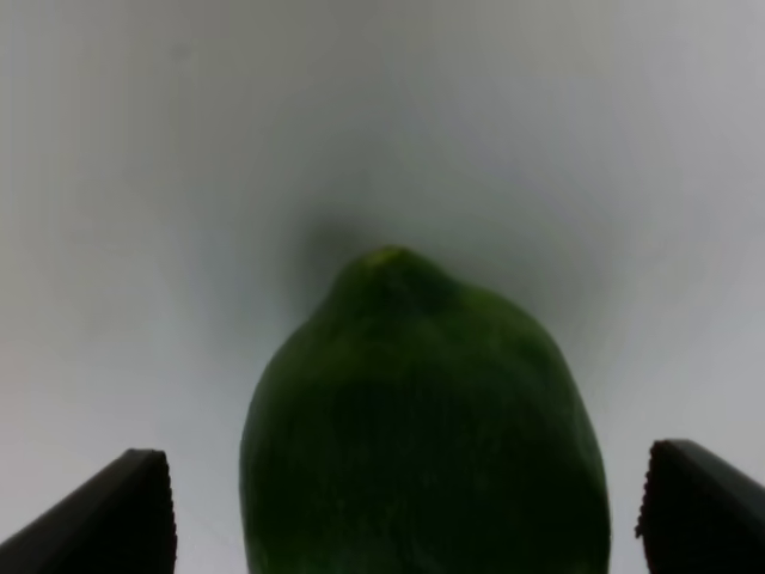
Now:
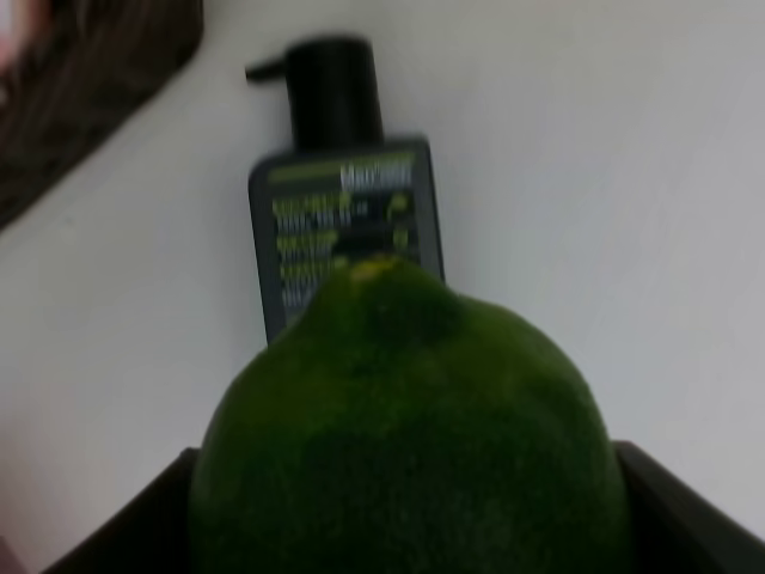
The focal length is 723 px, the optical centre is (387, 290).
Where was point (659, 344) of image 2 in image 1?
out of view
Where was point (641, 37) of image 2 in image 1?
out of view
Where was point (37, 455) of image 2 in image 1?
out of view
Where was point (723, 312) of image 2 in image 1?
out of view
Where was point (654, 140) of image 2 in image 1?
out of view
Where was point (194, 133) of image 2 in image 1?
out of view
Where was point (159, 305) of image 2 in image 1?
out of view
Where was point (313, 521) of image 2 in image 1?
on the gripper
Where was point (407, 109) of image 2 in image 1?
out of view
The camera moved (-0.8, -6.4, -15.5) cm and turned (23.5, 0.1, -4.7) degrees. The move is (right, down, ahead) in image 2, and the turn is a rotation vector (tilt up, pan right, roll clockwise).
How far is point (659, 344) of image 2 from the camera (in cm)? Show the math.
Same point in image 1: out of view, so can't triangulate
Depth: about 27.6 cm
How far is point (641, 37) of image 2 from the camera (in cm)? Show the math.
Same point in image 1: out of view, so can't triangulate
Depth: about 27.2 cm
